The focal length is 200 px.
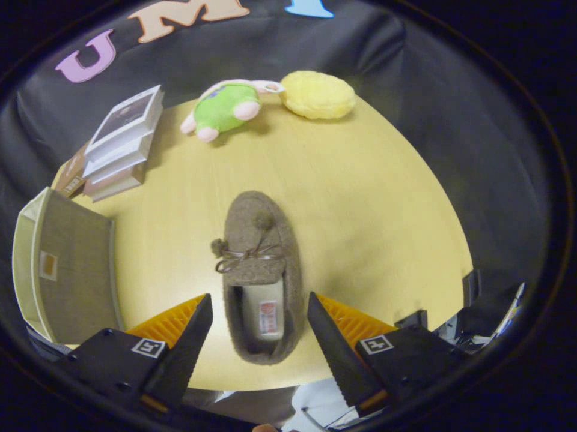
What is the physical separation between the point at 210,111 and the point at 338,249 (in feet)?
1.170

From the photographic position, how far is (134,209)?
0.974 feet

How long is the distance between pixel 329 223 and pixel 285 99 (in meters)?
0.330

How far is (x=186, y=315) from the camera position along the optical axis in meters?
0.097

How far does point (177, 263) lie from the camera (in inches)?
10.04

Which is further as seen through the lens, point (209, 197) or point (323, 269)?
point (209, 197)

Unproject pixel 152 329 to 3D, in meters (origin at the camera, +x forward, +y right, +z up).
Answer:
(0.072, -0.073, -0.072)

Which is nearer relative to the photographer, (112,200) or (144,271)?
(144,271)

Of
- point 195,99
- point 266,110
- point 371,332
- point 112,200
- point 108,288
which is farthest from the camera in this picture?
point 195,99

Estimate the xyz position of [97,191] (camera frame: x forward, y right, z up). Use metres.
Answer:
(0.272, -0.407, 0.070)

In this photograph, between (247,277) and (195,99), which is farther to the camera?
(195,99)

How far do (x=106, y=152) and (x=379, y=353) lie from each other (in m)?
0.515

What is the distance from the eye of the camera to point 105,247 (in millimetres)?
235

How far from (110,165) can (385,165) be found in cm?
54.8

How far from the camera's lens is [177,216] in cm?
29.6

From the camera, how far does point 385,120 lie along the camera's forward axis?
1.402 feet

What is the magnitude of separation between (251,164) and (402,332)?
13.91 inches

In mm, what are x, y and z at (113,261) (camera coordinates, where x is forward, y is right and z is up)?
(242, -313, -92)

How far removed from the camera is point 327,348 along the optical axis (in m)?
0.089

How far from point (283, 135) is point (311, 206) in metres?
0.198

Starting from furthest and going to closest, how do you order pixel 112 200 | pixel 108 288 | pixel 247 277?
pixel 112 200 → pixel 108 288 → pixel 247 277

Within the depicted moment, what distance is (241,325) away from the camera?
0.551 feet

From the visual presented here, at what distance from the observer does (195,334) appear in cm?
8.9
